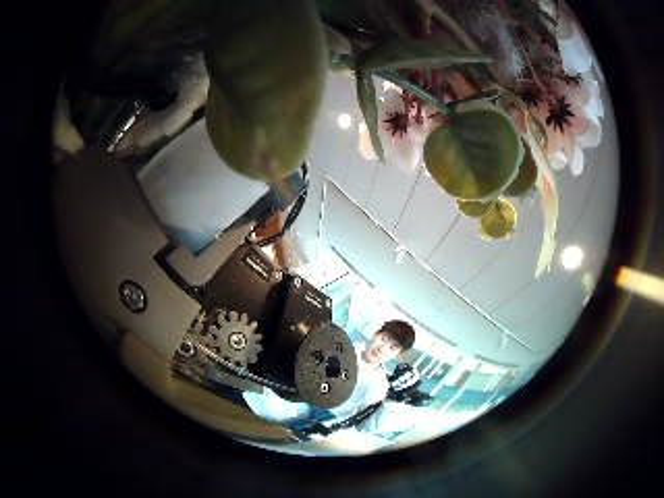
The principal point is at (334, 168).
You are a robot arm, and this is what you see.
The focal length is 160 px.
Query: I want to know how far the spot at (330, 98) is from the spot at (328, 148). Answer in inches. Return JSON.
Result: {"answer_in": 37.1}
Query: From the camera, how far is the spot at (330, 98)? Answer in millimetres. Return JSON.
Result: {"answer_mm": 2765}
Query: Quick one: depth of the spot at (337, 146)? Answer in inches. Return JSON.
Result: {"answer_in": 109.8}
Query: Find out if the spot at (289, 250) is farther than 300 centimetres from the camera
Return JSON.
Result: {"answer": true}
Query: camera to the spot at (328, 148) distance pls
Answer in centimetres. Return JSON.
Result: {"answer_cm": 301.2}
